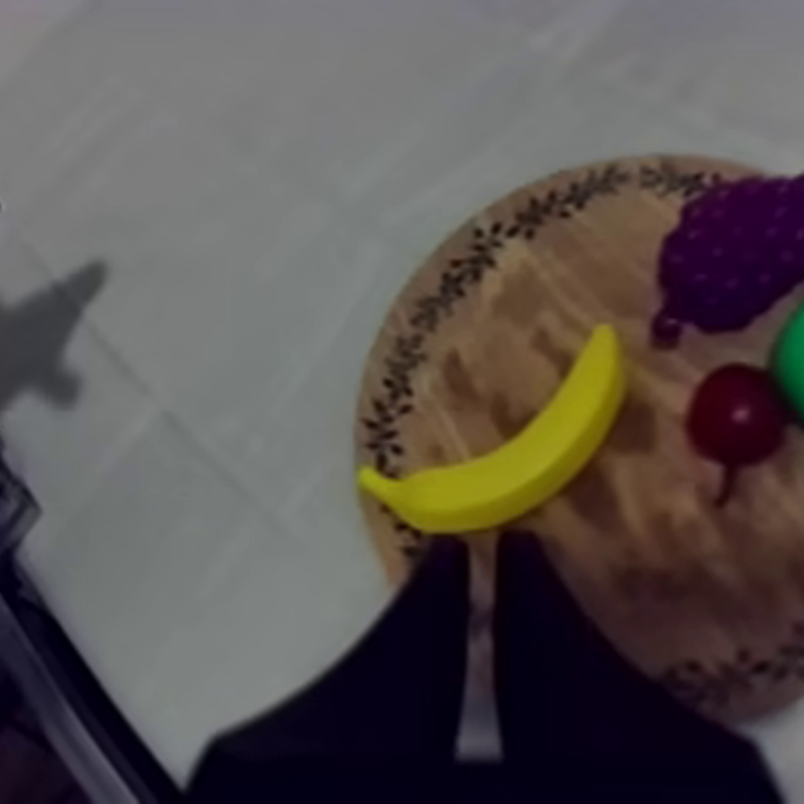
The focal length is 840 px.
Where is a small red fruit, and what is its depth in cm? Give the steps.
Location: (736, 422)
Edge pixels: (702, 452), (773, 381)
Apparent size = √((773 - 702)² + (452 - 381)²) = 100 px
Real size ≈ 4.6 cm
Depth = focal length × real size / apparent size = 840 × 4.6 / 100 = 38.6 cm
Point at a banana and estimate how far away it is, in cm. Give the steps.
Location: (471, 495)
Edge pixels: (401, 517), (626, 380)
Apparent size = √((626 - 401)² + (517 - 380)²) = 263 px
Real size ≈ 12.5 cm
Depth = focal length × real size / apparent size = 840 × 12.5 / 263 = 39.9 cm
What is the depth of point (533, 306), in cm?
45.0
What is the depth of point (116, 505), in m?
0.457
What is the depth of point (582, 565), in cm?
39.1
